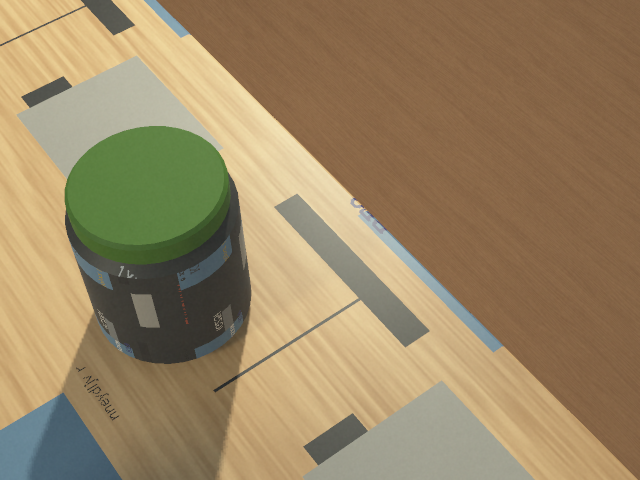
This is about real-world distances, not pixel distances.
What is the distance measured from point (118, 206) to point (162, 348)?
0.295ft

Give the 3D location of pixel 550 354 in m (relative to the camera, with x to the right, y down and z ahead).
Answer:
(0.353, 0.175, 1.634)

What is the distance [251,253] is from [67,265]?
11.0 centimetres

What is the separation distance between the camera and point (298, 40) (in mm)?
2087

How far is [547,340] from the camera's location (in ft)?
5.410

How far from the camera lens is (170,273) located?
522 millimetres

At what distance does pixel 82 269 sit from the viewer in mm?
545

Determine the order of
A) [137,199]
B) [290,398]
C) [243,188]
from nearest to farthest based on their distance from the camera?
[137,199] → [290,398] → [243,188]

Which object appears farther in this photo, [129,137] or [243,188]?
[243,188]

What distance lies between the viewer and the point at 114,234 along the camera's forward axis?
0.513 metres

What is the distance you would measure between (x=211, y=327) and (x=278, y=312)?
0.171ft

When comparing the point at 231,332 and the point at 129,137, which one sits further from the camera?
the point at 231,332

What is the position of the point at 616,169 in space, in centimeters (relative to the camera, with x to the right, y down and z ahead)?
(51.7, -12.3, 185.8)

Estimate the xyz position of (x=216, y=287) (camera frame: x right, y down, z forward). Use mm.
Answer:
(-53, 25, 550)

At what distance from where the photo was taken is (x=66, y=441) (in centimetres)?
56.4

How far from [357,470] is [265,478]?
0.156ft

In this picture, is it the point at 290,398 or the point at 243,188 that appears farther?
the point at 243,188

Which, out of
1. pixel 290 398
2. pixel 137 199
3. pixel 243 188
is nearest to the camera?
pixel 137 199

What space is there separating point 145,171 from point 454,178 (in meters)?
1.360

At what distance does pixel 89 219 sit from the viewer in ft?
1.703

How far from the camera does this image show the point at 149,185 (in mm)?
531

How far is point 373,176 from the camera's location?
186.5 centimetres

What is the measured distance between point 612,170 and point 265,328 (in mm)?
1376
